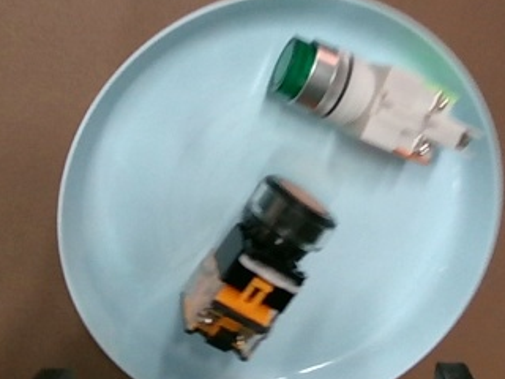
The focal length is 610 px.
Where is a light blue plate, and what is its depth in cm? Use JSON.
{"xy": [136, 188], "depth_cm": 24.7}
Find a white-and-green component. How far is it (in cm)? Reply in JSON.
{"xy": [371, 97], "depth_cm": 23.2}
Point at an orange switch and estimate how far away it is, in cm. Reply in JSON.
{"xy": [259, 272], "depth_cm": 23.1}
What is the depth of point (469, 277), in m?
0.28
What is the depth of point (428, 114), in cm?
23.3
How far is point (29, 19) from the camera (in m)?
0.23
